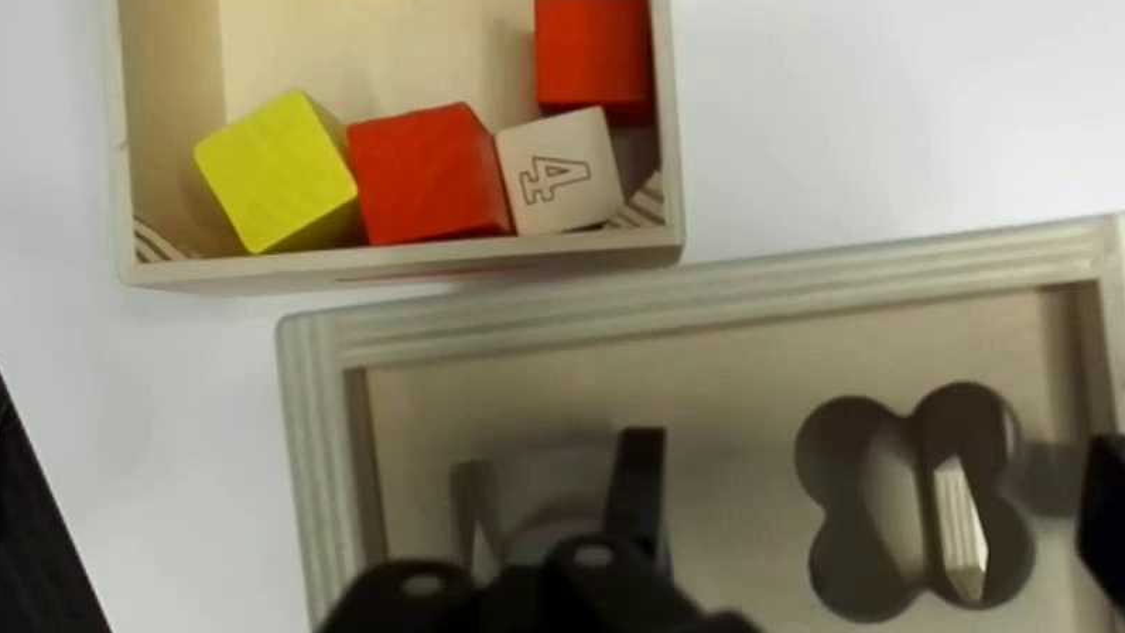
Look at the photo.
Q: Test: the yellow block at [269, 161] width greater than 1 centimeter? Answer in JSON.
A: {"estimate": true}
